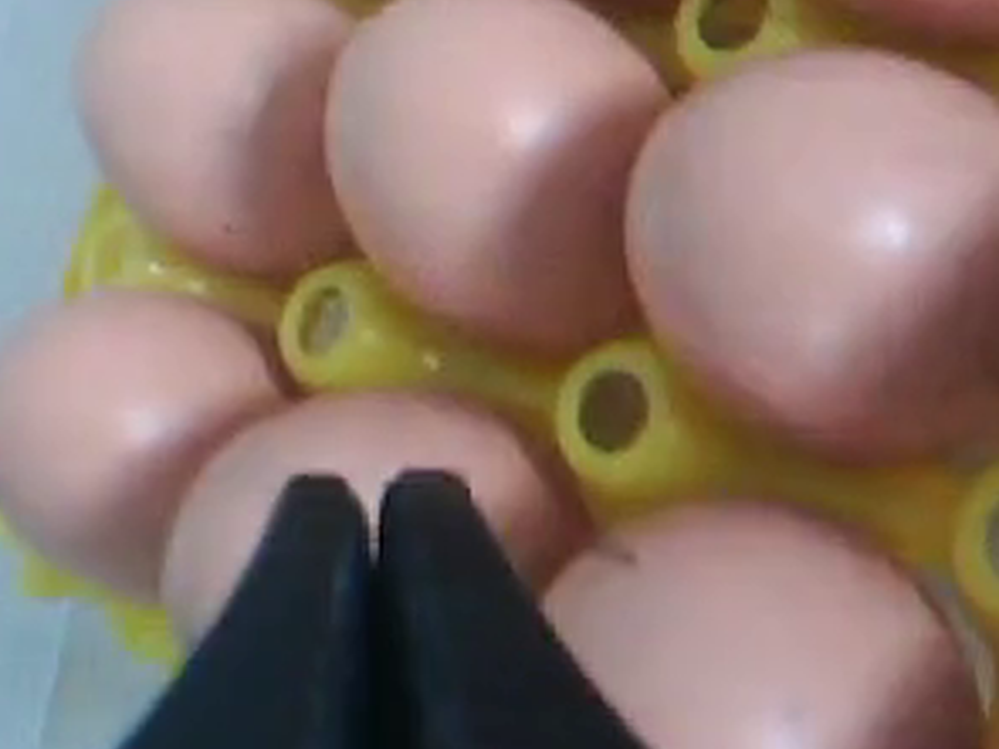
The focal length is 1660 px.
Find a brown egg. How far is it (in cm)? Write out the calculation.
Position in the image: (858, 242)
Edges: (861, 52), (861, 462)
Size in the image = 462 - 52 = 410 px
Real size ≈ 4.1 cm
Distance = focal length · real size / size in the image = 1660 · 4.1 / 410 = 16.6 cm
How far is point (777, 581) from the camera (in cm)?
15.7
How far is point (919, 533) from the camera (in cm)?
16.9
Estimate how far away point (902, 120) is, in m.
0.16
